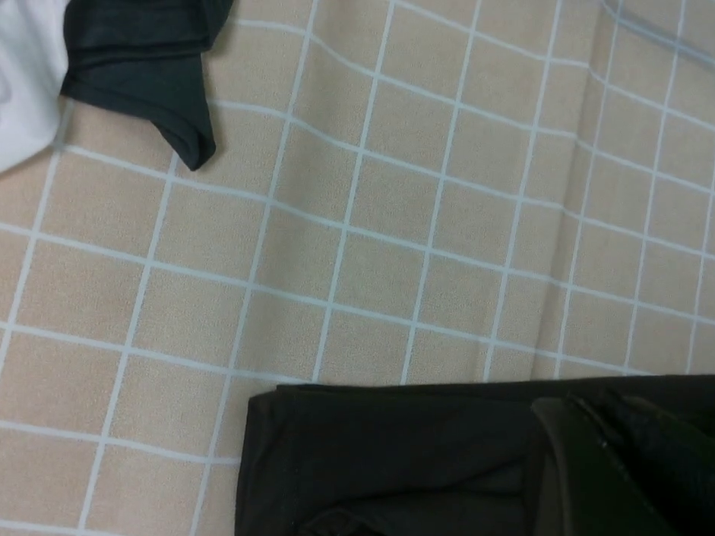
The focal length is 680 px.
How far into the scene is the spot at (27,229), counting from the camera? From the viewpoint of this photo, the spot at (27,229) is 28.5 centimeters away.
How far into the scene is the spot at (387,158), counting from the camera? From the viewpoint of this photo, the spot at (387,158) is 35.3 centimeters away.
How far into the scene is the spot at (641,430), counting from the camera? From the viewpoint of this photo, the spot at (641,430) is 10.4 centimeters away.
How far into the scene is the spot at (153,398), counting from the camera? From the viewpoint of this photo, the spot at (153,398) is 30.4 centimeters away.
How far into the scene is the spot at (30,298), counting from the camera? From the viewpoint of this photo, the spot at (30,298) is 28.4 centimeters away.
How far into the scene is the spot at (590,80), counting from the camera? From the viewpoint of this photo, the spot at (590,80) is 40.6 centimeters away.
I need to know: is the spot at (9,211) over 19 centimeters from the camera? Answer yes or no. Yes.
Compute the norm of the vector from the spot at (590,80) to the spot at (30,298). The real-world distance between the spot at (590,80) and the spot at (30,298) is approximately 32.1 centimeters.
